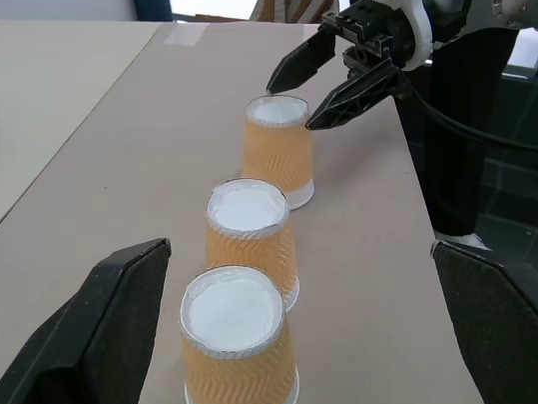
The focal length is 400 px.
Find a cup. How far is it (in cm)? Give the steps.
Pixel: (242, 376)
Endpoints: (183, 357), (292, 349)
Size in the image = √((292 - 183)² + (357 - 349)²) = 109 px
Actual size ≈ 5.1 cm
Depth = focal length × actual size / size in the image = 400 × 5.1 / 109 = 18.7 cm
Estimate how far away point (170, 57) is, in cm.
60.3
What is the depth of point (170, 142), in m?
0.432
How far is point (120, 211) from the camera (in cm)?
35.3
